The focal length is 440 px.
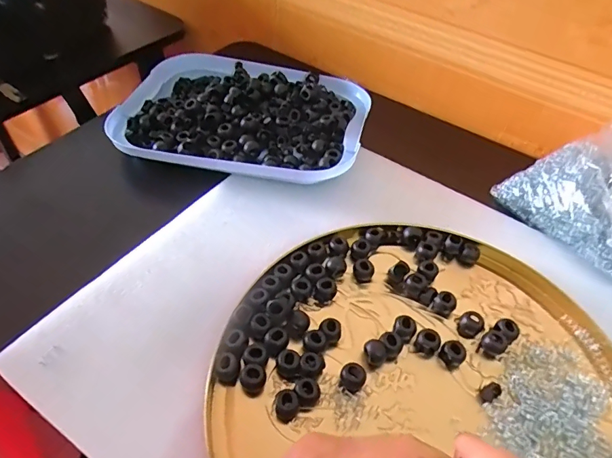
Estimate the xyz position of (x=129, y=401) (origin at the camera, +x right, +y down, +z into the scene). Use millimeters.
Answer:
(-117, 115, 291)

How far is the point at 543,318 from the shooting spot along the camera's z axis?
35.3 cm

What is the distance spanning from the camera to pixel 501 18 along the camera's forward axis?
0.438 meters

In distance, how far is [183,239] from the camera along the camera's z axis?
0.375 meters

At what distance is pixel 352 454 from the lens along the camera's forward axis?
0.194 metres

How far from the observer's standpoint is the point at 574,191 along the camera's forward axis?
0.388 m

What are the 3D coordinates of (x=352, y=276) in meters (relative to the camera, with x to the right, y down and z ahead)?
(0.040, 0.040, 0.374)

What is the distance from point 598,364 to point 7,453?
1002 millimetres

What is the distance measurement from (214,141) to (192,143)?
2.1 cm

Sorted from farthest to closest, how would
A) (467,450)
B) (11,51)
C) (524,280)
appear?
(11,51) > (524,280) > (467,450)

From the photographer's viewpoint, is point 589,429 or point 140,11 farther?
point 140,11

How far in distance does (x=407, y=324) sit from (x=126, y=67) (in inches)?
18.84

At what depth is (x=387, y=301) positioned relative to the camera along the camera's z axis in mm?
355

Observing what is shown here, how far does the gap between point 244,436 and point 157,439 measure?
2.14 inches

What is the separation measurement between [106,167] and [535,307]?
1.374 feet

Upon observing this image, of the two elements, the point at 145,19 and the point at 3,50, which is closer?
the point at 3,50

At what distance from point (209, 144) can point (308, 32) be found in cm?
22.8

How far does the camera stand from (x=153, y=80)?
1.553ft

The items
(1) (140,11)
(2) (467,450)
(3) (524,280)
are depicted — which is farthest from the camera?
(1) (140,11)

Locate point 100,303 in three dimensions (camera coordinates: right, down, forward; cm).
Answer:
(-15.5, 5.6, 32.9)

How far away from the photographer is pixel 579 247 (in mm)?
388

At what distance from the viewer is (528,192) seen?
1.371ft

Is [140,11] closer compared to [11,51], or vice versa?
[11,51]
